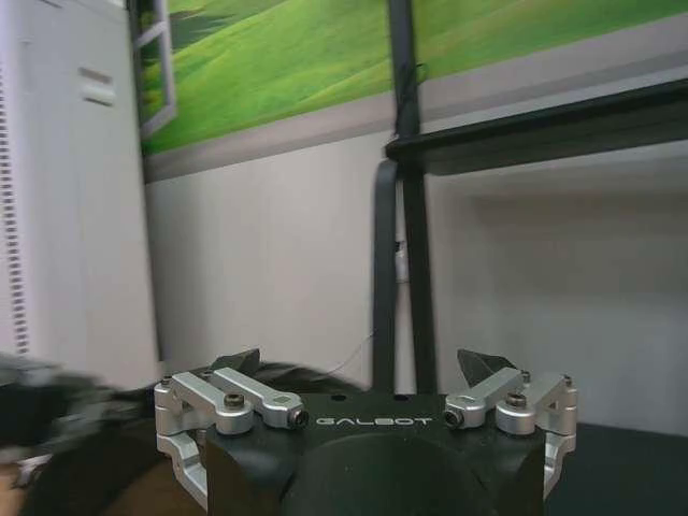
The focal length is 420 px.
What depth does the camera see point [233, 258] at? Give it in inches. Its depth is about 46.7 in.
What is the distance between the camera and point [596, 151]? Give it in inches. Its depth is about 26.8 in.
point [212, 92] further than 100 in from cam no
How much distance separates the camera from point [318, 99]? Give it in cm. Estimated at 101.7 cm.
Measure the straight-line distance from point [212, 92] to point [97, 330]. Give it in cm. It comes to 70.3 cm.
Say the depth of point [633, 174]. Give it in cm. Around 72.8 cm.
